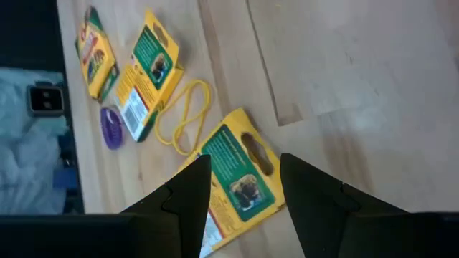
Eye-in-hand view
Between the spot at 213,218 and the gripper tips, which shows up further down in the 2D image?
the spot at 213,218
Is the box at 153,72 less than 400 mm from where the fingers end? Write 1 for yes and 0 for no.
1
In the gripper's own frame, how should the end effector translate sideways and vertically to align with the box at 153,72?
left 81 mm and up 28 mm
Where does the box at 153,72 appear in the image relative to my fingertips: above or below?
above
